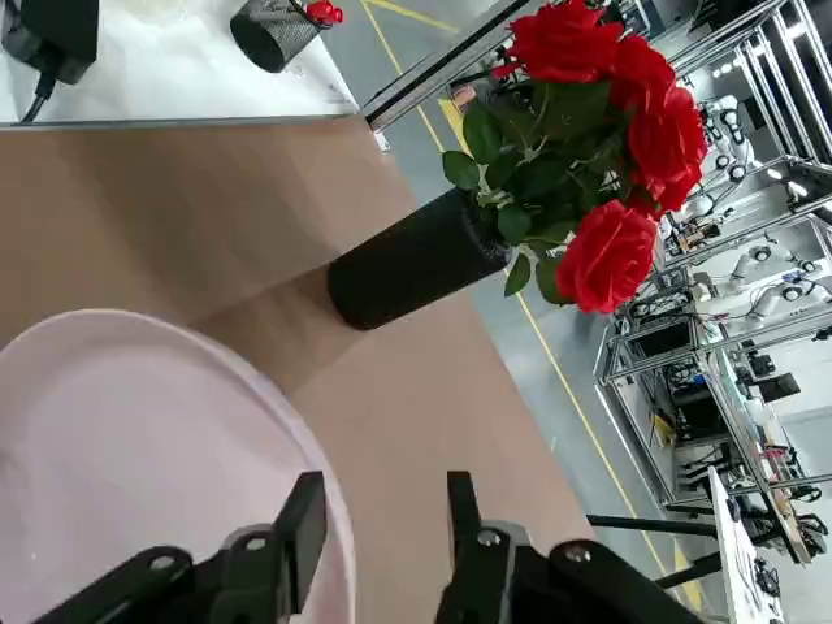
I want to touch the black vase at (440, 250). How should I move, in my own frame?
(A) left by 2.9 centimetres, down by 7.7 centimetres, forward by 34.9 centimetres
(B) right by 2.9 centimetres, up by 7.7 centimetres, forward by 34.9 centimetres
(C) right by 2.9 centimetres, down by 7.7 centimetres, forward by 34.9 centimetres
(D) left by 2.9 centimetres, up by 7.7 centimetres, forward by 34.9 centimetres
B
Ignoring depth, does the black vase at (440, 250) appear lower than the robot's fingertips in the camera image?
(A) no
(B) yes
A
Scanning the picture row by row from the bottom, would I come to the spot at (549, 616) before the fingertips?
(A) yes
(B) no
A
